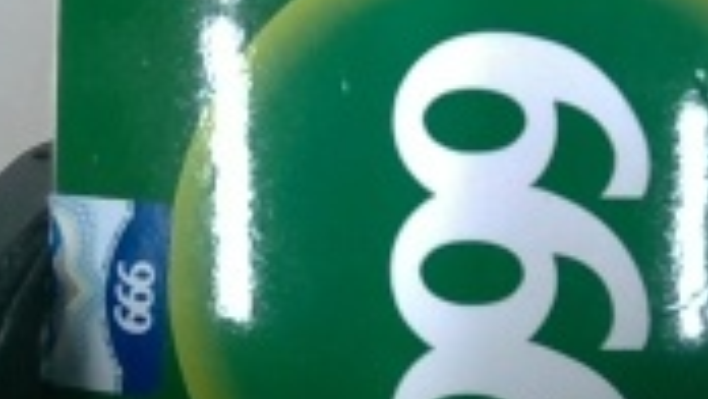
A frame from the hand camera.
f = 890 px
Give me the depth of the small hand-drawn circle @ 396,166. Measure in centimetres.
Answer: No small hand-drawn circle in this image.
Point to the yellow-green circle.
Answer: 522,246
